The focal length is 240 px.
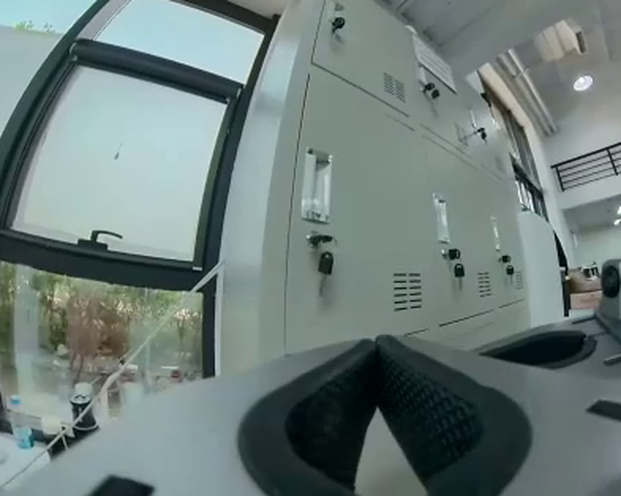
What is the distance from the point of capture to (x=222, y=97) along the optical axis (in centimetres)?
97.6

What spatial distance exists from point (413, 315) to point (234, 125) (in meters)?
1.015

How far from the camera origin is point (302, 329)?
28.7 cm

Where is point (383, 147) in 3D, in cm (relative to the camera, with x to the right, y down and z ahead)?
(12.5, -18.1, 39.0)

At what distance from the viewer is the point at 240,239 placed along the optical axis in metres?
0.403

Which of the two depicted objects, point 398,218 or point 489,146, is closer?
point 398,218

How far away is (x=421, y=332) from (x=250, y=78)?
1278 millimetres

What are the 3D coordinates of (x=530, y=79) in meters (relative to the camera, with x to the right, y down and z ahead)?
(4.319, -3.461, 2.780)

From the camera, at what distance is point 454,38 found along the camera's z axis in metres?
1.193

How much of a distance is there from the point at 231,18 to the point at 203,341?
1681 mm

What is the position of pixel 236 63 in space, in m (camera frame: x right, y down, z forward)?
(-0.452, -0.950, 1.081)

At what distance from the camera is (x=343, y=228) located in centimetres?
33.1

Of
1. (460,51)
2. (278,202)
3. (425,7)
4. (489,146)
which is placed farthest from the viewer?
(460,51)

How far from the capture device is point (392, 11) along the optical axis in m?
1.116

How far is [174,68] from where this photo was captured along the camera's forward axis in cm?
86.9

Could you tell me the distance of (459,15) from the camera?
100.6 cm

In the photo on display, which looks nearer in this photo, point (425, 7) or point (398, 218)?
point (398, 218)

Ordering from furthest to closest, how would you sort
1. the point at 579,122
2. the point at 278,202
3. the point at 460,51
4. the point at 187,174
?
the point at 579,122 > the point at 460,51 > the point at 187,174 > the point at 278,202

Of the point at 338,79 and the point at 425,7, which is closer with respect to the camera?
the point at 338,79

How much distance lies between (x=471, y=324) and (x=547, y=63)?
20.725 feet

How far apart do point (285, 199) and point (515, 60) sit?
554.6cm

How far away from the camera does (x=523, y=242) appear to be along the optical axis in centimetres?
66.7

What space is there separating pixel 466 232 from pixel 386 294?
0.988ft
